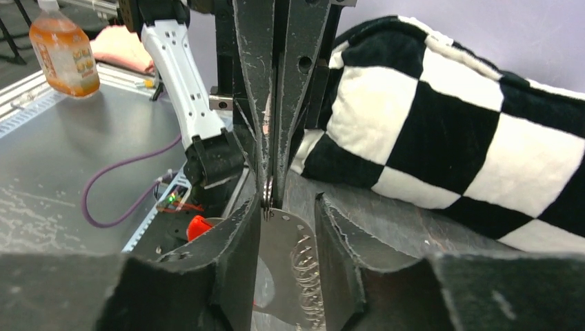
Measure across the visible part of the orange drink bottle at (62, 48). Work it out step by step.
Physical span ≈ 11.2 cm
Opposite edges: (37, 59), (88, 38)
Apparent span = √((88 - 37)² + (59 - 38)²) = 55 px
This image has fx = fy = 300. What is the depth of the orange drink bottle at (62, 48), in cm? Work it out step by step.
Distance = focal length × physical span / apparent span = 300 × 11.2 / 55 = 61.1 cm
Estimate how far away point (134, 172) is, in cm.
56.7
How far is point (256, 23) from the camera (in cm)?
15.0
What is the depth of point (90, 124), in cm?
63.7
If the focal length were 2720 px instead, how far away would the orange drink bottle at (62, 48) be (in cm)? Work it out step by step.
Distance = focal length × physical span / apparent span = 2720 × 11.2 / 55 = 553.9 cm
